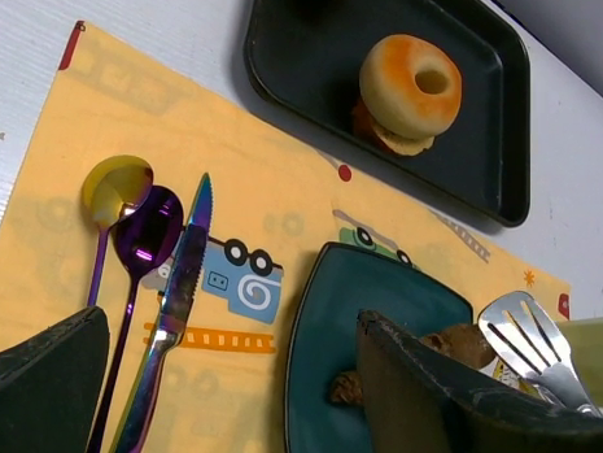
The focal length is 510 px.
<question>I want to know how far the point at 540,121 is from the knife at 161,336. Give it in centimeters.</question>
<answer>54.3 centimeters</answer>
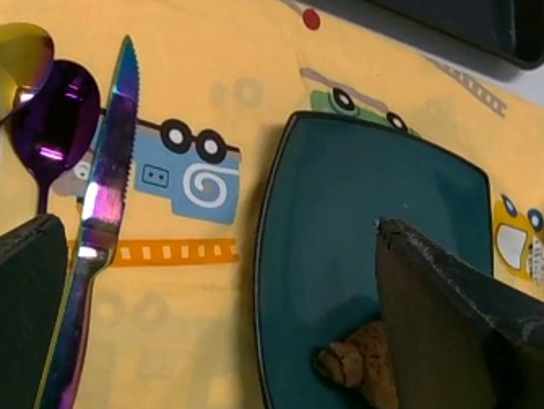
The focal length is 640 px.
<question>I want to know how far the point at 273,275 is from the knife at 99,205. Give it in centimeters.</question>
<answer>9.6 centimeters</answer>
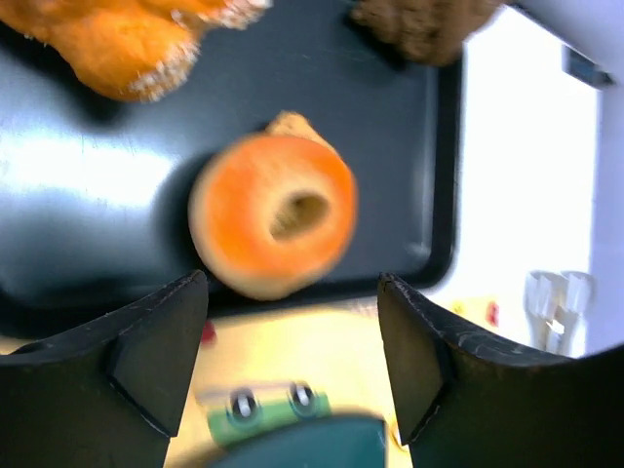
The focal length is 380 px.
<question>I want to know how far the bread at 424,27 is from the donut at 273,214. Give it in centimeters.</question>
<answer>18.4 centimeters</answer>
